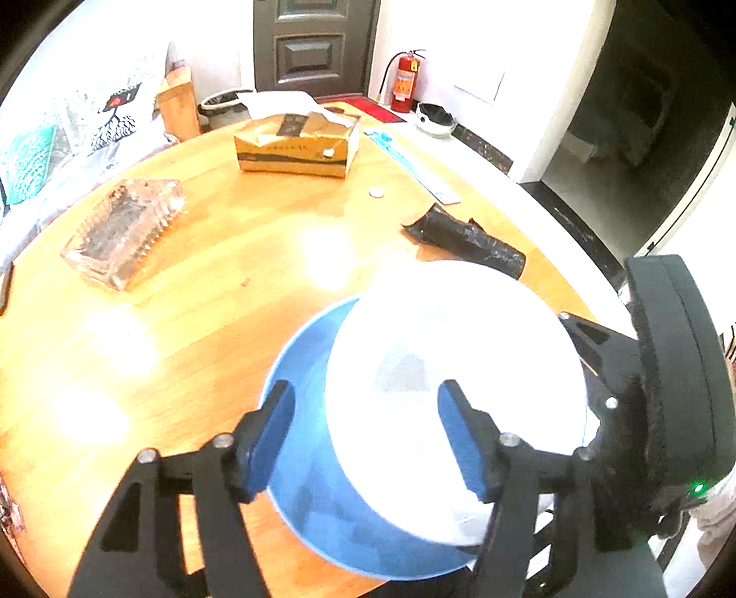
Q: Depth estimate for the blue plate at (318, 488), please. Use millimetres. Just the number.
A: 154
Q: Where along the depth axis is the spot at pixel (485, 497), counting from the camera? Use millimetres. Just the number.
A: 63
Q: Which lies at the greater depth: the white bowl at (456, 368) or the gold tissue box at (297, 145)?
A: gold tissue box
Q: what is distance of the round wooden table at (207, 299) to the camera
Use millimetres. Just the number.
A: 236
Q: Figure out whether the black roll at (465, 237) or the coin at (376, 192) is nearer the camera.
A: black roll
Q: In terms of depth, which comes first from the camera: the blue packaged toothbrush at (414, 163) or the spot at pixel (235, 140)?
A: spot at pixel (235, 140)
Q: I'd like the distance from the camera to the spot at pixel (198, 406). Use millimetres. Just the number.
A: 187
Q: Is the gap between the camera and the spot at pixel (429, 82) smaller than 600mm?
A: No
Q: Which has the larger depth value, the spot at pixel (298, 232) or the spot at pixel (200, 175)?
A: spot at pixel (200, 175)
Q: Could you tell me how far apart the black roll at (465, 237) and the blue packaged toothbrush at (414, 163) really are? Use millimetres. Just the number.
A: 184
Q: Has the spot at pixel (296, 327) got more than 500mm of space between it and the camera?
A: No
